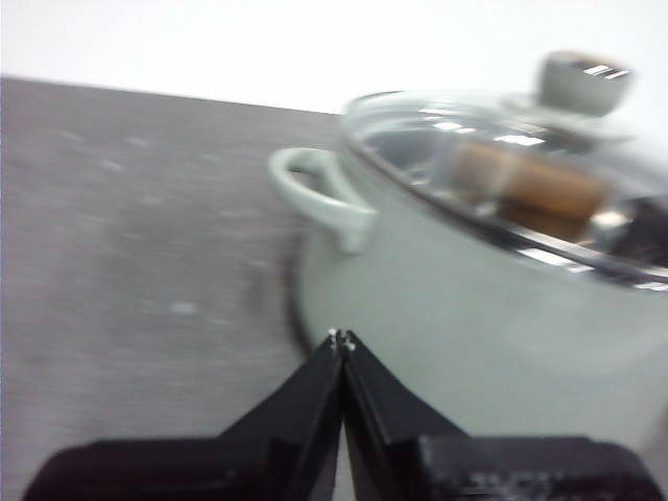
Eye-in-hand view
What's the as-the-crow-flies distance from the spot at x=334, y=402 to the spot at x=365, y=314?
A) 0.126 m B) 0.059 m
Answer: A)
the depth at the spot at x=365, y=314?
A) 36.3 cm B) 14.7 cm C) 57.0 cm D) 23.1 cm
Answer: D)
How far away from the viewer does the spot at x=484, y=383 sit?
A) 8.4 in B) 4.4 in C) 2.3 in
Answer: A)
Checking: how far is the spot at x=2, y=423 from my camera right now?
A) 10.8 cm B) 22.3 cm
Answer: B)
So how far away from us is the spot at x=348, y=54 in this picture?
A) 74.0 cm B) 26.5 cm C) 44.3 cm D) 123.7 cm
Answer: A)
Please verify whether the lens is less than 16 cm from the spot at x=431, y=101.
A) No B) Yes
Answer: A)
